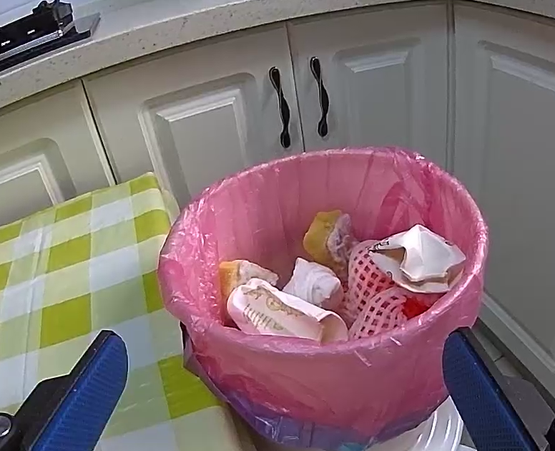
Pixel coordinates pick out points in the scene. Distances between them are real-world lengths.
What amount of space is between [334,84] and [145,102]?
0.947ft

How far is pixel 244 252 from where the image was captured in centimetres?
42.6

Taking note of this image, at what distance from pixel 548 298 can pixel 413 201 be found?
0.475 meters

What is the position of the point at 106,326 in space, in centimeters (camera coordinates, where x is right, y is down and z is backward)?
(-15.3, 9.1, -36.9)

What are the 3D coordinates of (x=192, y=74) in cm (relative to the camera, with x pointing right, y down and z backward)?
(-11.8, -20.9, -57.8)

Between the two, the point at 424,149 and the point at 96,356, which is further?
the point at 424,149

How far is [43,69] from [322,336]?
1.500ft

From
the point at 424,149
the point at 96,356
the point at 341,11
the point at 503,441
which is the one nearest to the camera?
the point at 503,441

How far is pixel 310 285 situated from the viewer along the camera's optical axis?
0.386m

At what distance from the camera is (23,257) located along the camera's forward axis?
1.576ft

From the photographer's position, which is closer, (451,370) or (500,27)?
(451,370)

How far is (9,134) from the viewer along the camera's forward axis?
0.521 metres

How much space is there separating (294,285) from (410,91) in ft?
1.581

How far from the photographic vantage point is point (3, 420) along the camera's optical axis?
2.93 inches

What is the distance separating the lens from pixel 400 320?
335 mm

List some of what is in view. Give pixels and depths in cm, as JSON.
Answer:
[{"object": "pink-lined trash bin", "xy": [333, 378], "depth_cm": 23.3}]

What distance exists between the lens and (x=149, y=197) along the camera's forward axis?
546mm

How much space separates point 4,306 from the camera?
1.345ft
